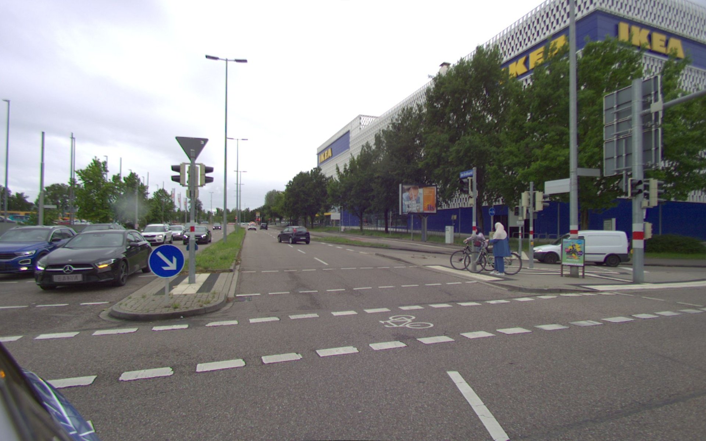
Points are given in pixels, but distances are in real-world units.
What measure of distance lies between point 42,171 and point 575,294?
42.7 meters

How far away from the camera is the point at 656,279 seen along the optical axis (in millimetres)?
12481

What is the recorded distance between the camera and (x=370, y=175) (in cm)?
5490

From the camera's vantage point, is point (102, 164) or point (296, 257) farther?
point (102, 164)

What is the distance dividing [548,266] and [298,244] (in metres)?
18.2

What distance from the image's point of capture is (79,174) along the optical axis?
50030mm

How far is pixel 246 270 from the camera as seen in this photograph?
42.0 ft

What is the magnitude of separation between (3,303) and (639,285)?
52.2ft

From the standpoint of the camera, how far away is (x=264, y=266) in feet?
46.6

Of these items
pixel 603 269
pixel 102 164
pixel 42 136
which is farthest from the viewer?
pixel 102 164

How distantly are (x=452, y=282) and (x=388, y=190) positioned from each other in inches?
1755

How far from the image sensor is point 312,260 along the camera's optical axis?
1697 centimetres

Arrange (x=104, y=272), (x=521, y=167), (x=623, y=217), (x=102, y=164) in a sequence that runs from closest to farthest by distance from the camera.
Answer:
(x=104, y=272), (x=521, y=167), (x=623, y=217), (x=102, y=164)

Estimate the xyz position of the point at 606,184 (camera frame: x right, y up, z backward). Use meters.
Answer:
(19.95, 2.63, -28.22)

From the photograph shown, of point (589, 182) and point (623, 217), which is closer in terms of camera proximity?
point (589, 182)

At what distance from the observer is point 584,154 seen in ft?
73.4

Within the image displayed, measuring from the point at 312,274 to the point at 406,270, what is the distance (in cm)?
359

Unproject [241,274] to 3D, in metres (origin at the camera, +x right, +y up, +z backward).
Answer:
(-3.38, -1.72, -11.67)

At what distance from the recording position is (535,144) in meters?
25.9

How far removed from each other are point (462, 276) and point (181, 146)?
9.08 m

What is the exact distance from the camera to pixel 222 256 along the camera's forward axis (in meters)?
16.1

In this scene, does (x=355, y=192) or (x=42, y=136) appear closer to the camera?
(x=42, y=136)

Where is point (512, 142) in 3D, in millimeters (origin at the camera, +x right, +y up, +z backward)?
(12928, 5836, -28806)
